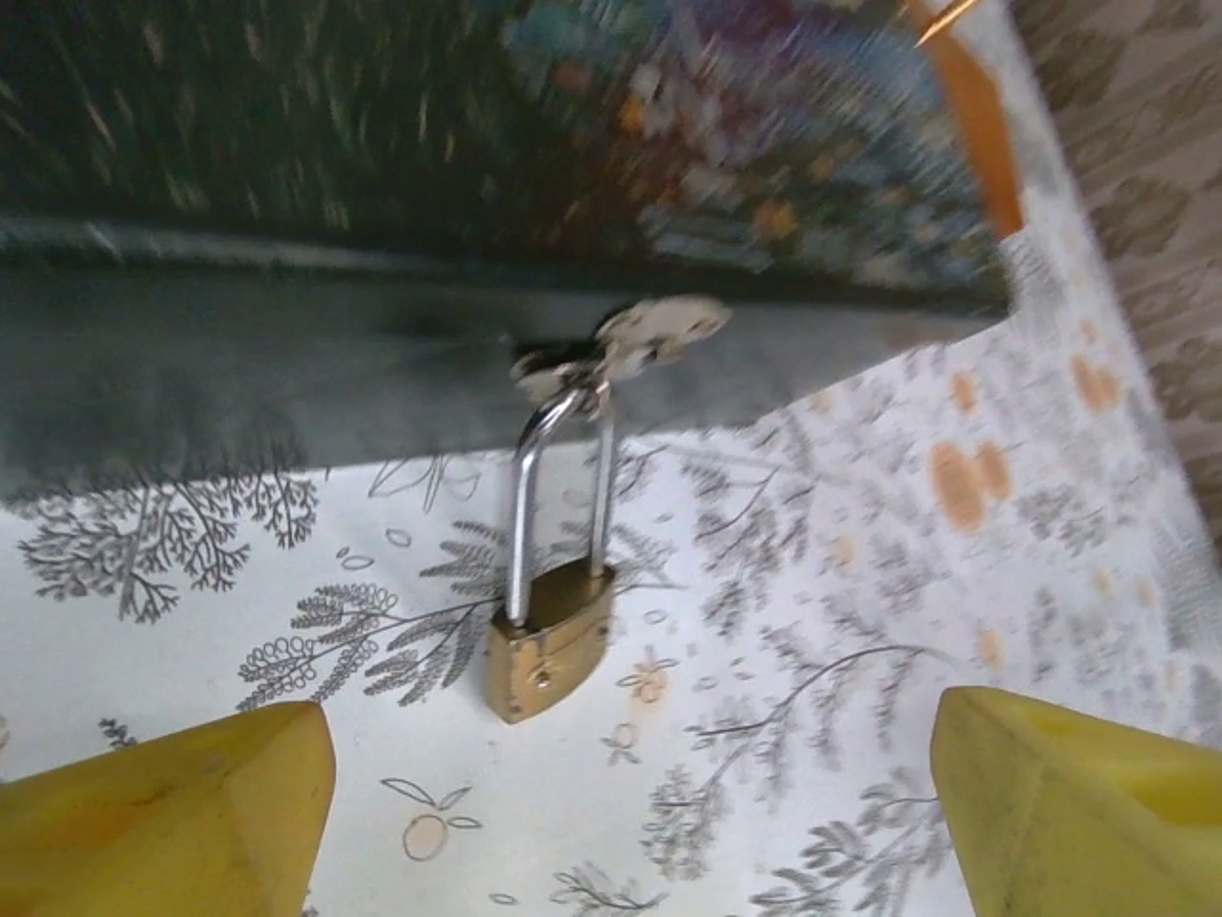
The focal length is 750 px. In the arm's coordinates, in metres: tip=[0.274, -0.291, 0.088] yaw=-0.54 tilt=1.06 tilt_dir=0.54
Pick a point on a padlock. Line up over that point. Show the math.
Padlock: pixel (550, 646)
Spot straight below the gripper: (403, 756)
Error right in the image ≈ 0.018 m
Error up in the image ≈ 0.019 m
Image right, in the arm's axes = (cos(yaw), sin(yaw)) = (cos(-0.54), sin(-0.54)) = (0.858, -0.514)
Image up, in the arm's axes = (-sin(yaw), cos(yaw)) = (0.514, 0.858)
Move = error right * image right + error up * image up = 0.018 * (0.858, -0.514) + 0.019 * (0.514, 0.858) = (0.025, 0.007) m
New position = tip + move = (0.274, -0.291) + (0.025, 0.007) = (0.299, -0.284) m
Length of the move = sqrt(0.025^2 + 0.007^2) = 0.026 m
Lined up already (within 0.02 m)? 0.026 >= 0.02, so no
